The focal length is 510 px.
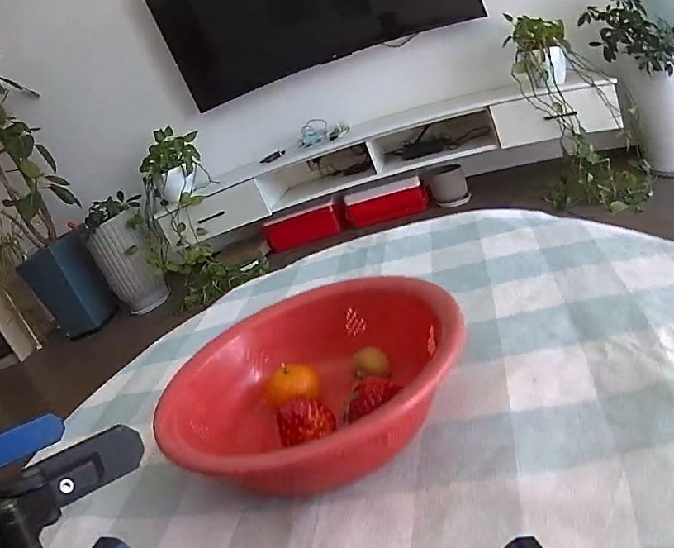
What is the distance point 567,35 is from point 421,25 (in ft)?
2.013

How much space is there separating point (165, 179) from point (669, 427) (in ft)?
7.304

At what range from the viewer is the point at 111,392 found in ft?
1.614

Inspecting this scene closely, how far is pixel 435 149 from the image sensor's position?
2051mm

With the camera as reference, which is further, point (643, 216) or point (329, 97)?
point (329, 97)

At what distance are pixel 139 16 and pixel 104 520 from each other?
2.407 metres

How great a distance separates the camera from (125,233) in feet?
7.399

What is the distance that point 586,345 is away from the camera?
29.5 centimetres

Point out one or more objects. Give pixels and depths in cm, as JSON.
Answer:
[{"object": "bowl", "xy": [181, 427], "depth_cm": 28.3}]

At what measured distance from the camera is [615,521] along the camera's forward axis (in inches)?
6.94

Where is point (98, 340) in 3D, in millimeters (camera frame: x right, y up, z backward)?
(-1190, -284, -2327)

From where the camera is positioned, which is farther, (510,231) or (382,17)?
(382,17)

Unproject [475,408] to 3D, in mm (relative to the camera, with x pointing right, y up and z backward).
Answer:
(81, -75, -278)

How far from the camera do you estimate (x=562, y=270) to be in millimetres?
391

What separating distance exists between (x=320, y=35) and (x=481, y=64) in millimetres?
689

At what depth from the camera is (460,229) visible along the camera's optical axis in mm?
544

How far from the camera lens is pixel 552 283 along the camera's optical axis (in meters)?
0.376

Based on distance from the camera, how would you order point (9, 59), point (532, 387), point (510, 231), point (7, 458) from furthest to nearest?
point (9, 59)
point (510, 231)
point (532, 387)
point (7, 458)
